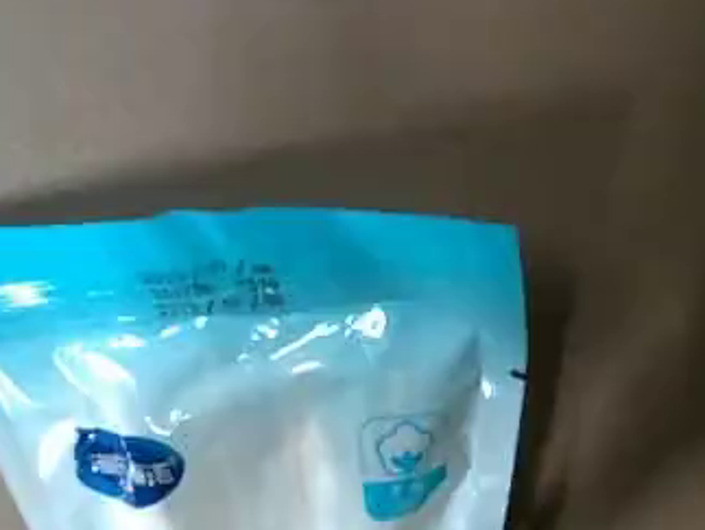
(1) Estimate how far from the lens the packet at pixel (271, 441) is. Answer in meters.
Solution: Estimated at 0.130 meters.
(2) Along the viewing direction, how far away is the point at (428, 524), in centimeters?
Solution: It's 13.5 centimeters away.
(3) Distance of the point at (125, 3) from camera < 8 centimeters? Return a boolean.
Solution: false
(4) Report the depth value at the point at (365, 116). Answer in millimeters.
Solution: Roughly 128 millimeters.
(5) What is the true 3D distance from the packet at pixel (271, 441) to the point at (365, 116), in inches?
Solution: Around 2.0 inches.
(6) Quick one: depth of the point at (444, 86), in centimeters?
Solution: 12.6 centimeters.
